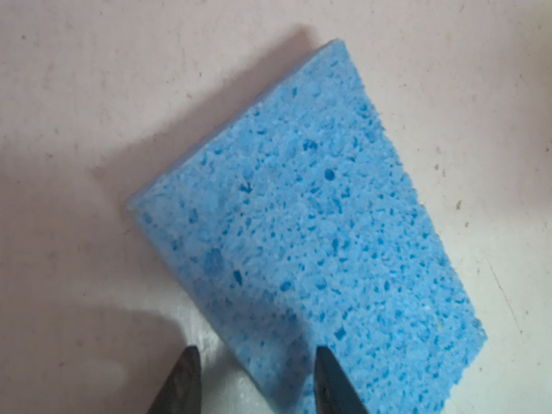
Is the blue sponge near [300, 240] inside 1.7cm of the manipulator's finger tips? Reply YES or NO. NO
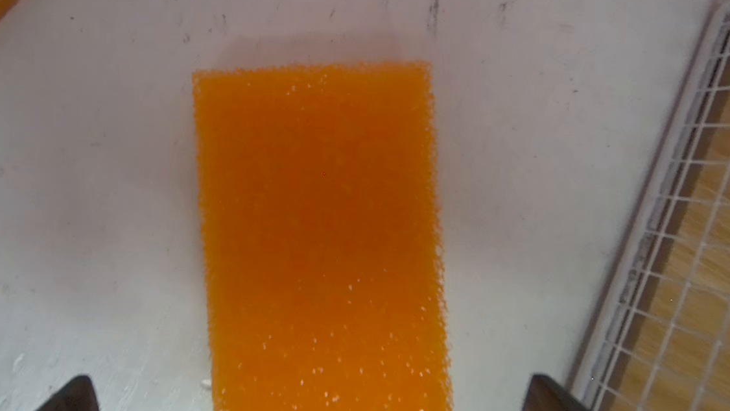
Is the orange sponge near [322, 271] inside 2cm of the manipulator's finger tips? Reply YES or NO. NO
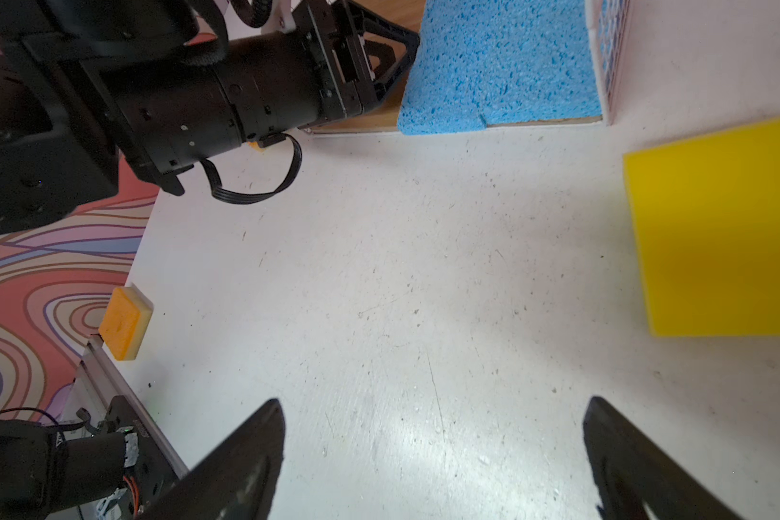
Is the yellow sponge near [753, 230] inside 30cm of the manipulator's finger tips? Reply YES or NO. YES
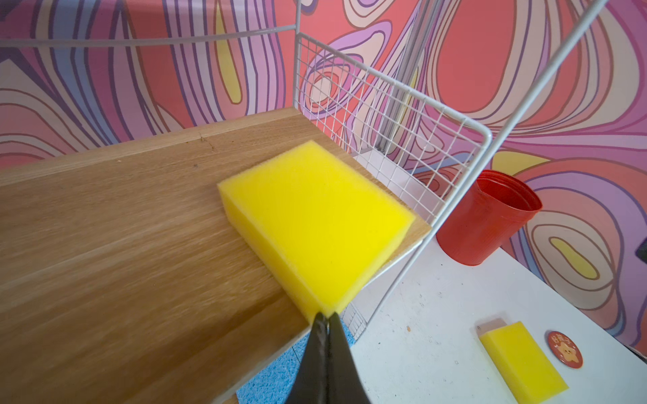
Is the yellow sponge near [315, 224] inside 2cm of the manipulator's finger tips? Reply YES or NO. NO
